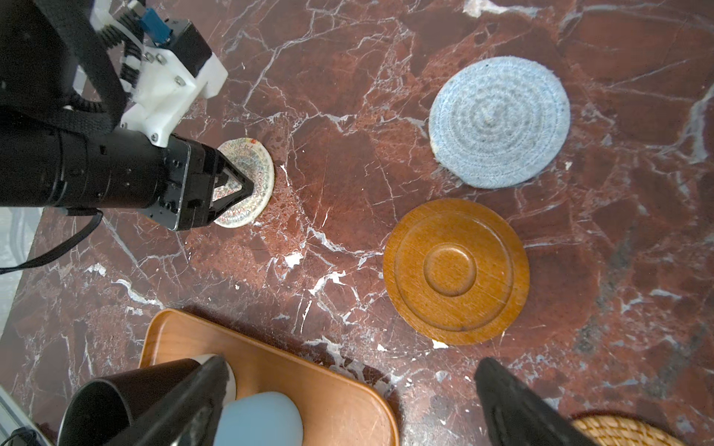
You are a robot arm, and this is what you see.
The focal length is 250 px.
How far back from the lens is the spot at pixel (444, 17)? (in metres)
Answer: 0.249 m
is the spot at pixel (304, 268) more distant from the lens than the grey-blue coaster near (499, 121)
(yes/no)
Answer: yes
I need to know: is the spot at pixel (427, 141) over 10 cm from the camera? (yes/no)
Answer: yes
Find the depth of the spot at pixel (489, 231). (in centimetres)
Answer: 19.9 cm
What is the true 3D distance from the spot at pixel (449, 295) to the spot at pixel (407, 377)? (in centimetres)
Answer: 7.4 cm
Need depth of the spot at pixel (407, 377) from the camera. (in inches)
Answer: 8.4 in
